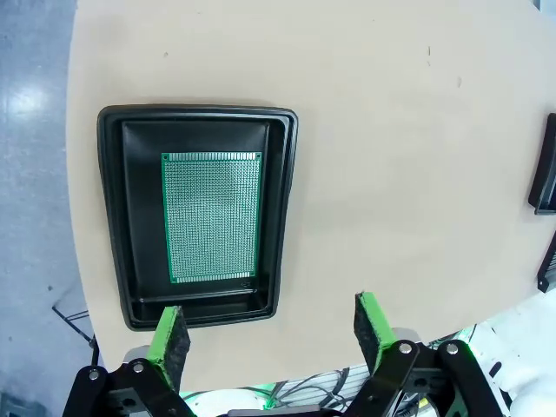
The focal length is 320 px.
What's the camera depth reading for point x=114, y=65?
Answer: 19.0 centimeters
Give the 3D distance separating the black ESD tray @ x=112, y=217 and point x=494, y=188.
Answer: 46.1 centimeters
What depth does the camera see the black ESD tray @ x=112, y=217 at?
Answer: 20.3 centimeters
